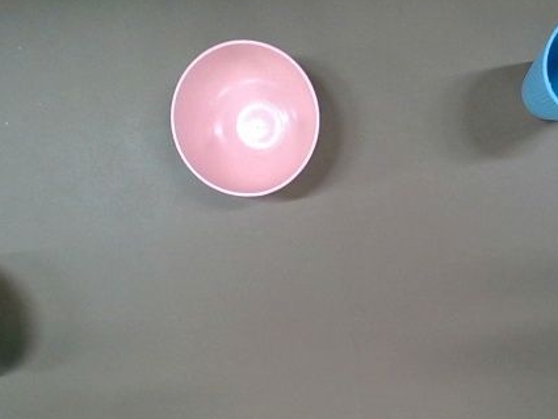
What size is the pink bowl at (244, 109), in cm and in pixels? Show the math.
True size: about 13.4 cm
Edges: (244, 41), (244, 195)
Apparent size = 195 - 41 = 154 px
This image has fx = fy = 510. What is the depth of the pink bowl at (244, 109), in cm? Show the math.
Depth = focal length * true size / apparent size = 510 * 13.4 / 154 = 44.4 cm
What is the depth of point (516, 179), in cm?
49.5
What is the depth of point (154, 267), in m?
0.540
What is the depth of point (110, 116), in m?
0.517
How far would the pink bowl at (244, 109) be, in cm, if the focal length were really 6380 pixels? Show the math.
Depth = focal length * true size / apparent size = 6380 * 13.4 / 154 = 555.1 cm
